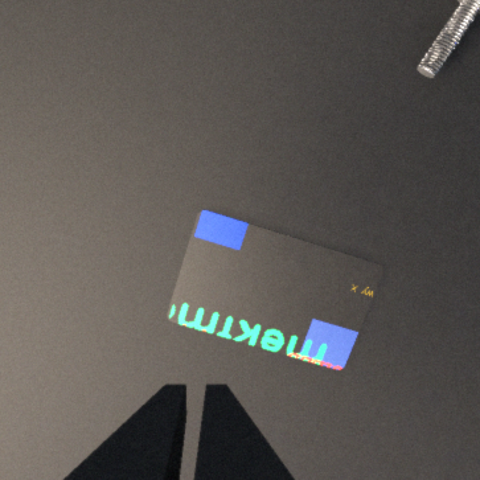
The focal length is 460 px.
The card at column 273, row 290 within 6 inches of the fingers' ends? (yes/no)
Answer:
Yes
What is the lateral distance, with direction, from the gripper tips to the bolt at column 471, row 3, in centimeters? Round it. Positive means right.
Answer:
+10
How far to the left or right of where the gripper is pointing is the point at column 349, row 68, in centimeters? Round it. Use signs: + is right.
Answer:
+6
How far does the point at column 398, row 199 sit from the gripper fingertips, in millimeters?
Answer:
119
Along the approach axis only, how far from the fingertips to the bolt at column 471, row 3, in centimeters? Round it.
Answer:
6
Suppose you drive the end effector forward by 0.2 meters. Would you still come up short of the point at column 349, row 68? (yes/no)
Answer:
No
